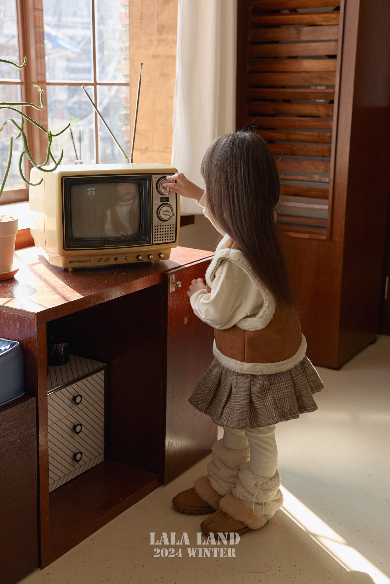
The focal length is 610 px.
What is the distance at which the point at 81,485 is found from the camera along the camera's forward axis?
1752 millimetres

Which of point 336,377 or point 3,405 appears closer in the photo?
point 3,405

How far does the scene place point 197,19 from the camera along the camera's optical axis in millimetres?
2156

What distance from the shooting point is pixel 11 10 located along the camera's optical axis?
6.57 feet

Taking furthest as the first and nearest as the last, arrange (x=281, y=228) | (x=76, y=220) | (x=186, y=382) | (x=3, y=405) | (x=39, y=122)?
(x=281, y=228) → (x=39, y=122) → (x=186, y=382) → (x=76, y=220) → (x=3, y=405)

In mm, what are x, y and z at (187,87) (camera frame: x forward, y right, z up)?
(2184, -26, 730)

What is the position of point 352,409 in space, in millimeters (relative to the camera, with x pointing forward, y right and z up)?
(2283, 587, -440)

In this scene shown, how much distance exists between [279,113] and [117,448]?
1.47 metres

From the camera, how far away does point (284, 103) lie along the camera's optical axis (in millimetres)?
2467

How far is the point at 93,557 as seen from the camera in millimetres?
1482

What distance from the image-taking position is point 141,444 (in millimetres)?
1820

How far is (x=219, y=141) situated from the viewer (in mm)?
1450

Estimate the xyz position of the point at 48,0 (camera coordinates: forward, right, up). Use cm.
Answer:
(211, -51, 101)

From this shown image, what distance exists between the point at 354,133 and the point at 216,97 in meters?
0.56

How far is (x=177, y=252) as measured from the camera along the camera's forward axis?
1.84 meters

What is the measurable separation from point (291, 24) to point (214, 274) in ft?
4.60

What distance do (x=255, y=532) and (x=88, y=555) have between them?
0.43 meters

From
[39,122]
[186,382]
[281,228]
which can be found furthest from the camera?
[281,228]

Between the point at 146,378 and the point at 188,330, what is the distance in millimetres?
185

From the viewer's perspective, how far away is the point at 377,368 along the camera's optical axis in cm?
266

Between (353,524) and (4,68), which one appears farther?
(4,68)

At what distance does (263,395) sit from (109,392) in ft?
1.86

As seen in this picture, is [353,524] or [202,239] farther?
[202,239]
